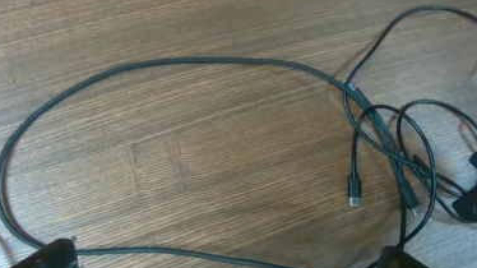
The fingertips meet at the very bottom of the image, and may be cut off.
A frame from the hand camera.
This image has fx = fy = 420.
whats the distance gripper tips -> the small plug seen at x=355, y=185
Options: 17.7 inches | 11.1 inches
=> 11.1 inches
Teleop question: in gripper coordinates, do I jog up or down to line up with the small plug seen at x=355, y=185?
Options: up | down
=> down
